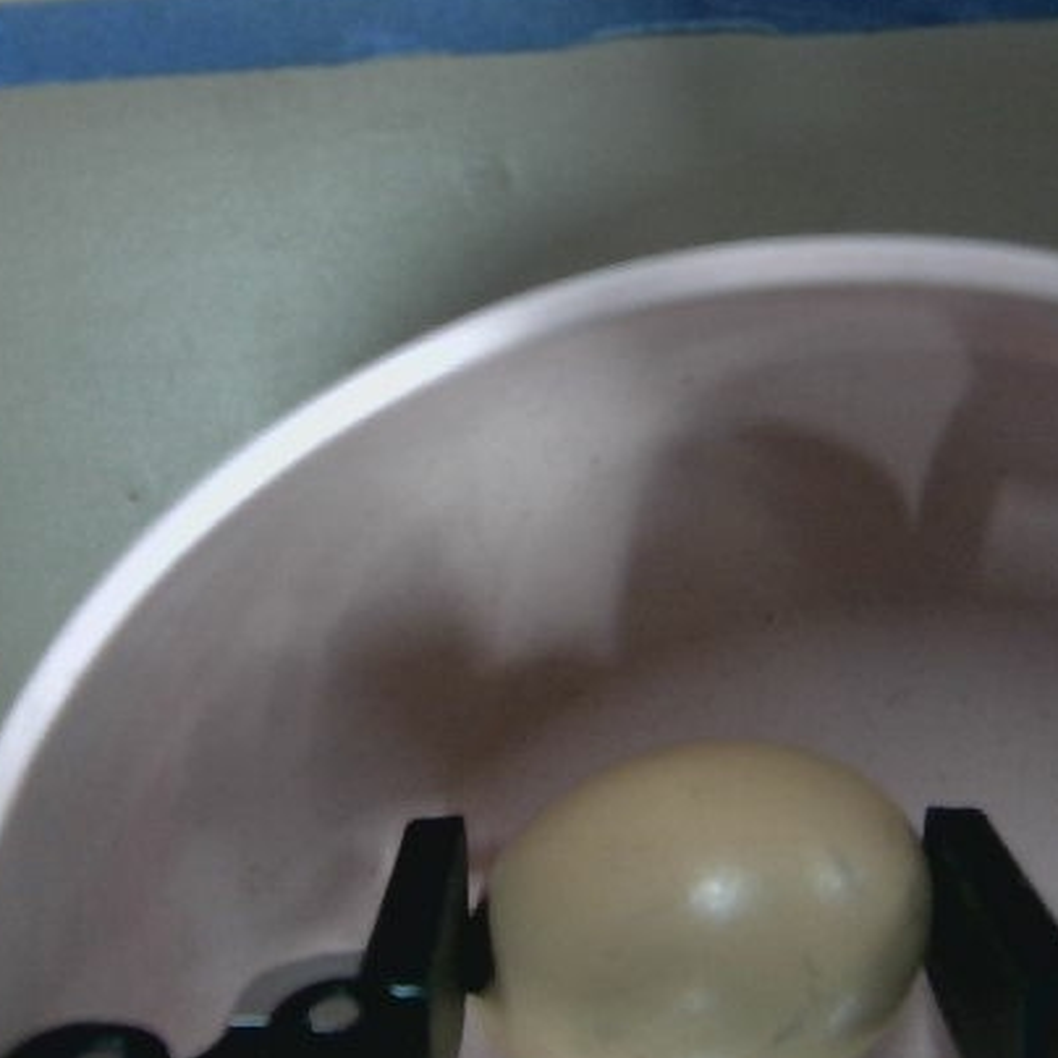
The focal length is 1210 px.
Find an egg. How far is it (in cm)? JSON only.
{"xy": [713, 912], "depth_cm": 13.4}
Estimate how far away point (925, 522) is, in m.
0.15
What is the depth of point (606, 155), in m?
0.15
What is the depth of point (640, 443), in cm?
14.9
